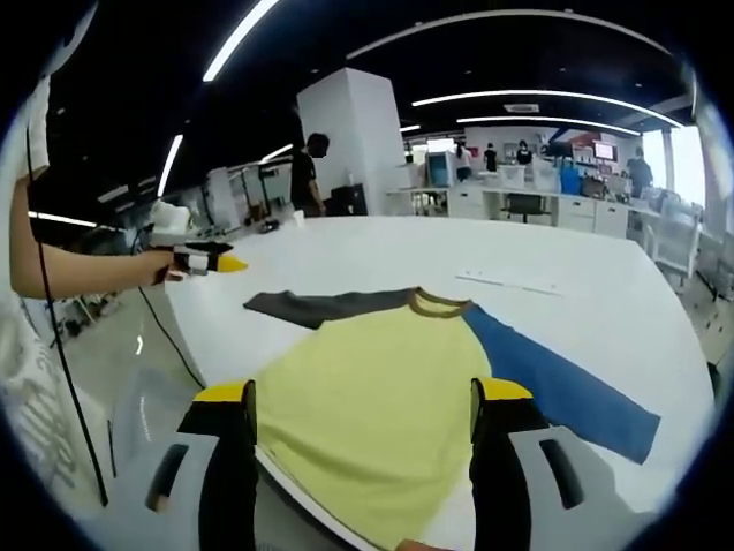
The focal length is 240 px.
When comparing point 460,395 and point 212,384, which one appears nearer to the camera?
point 460,395

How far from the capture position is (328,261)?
0.854 meters

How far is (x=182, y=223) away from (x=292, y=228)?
1297mm

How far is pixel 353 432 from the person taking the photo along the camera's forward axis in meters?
0.258

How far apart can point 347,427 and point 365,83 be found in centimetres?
365.9

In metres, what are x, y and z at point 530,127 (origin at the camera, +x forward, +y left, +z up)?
(4.741, -4.609, 4.147)

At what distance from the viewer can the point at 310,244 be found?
1096 millimetres

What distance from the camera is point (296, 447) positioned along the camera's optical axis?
23.8 centimetres

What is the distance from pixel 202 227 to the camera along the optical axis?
5256 mm

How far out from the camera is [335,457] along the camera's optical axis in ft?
0.732

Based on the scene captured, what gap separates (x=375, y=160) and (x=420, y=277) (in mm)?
2776

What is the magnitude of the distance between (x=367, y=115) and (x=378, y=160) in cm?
65.6

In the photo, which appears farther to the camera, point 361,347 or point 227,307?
point 227,307

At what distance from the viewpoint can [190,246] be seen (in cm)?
33.2

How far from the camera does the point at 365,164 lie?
2.847 m

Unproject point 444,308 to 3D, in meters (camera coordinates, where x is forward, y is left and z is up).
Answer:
(0.472, -0.155, -0.066)

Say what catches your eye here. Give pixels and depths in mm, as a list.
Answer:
- pale flat strip (507,282): 520 mm
- white pillar (356,143): 2763 mm
- blue sleeve (557,385): 239 mm
- white table (552,247): 654 mm
- garment (425,368): 343 mm
- dark grey sleeve (323,307): 558 mm
